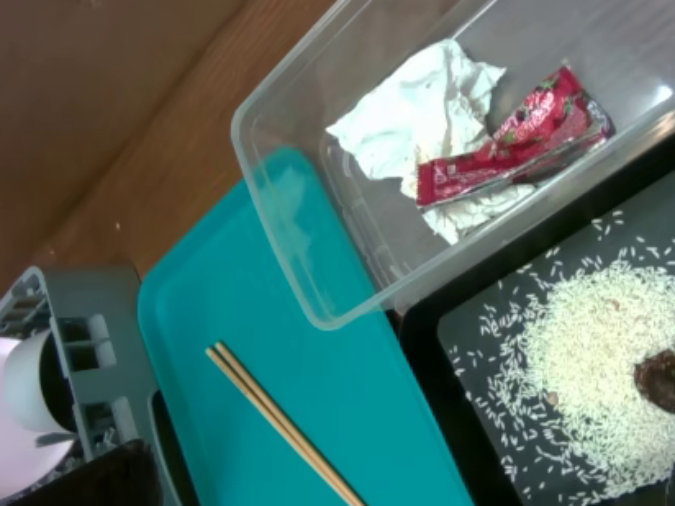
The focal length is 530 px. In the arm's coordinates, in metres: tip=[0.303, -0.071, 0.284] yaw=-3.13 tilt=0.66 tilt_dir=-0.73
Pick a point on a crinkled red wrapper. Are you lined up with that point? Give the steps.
Crinkled red wrapper: pixel (559, 120)
Going straight down, the gripper lands at: (633, 332)
Offset right in the picture ≈ -0.044 m
Offset up in the picture ≈ 0.139 m
Picture right, in the arm's axes = (cos(yaw), sin(yaw)) = (cos(-3.13), sin(-3.13)) = (-1.000, -0.012)
Picture up, in the arm's axes = (-sin(yaw), cos(yaw)) = (0.012, -1.000)
Move = offset right × picture right + offset up × picture up = -0.044 × (-1.000, -0.012) + 0.139 × (0.012, -1.000) = (0.046, -0.138) m
New position = tip + move = (0.303, -0.071) + (0.046, -0.138) = (0.349, -0.209) m
Length of the move = √(0.046² + (-0.138)²) = 0.145 m
Lined up (within 0.02 m)? 0.145 ≥ 0.02, so no
